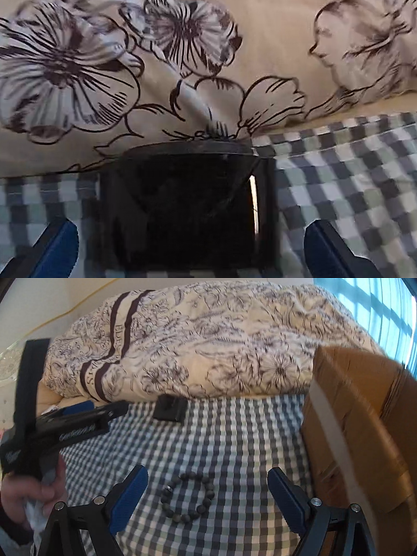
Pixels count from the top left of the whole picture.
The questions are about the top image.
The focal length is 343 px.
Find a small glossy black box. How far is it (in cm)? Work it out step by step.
Pixel: (189, 208)
Opposite edges: (101, 205), (277, 205)
Size in the image = 277 - 101 = 176 px
Real size ≈ 6.8 cm
Distance from the camera = focal length × real size / size in the image = 343 × 6.8 / 176 = 13.3 cm
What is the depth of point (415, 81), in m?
0.186
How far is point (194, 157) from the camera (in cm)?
12.5
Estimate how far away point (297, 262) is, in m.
0.137
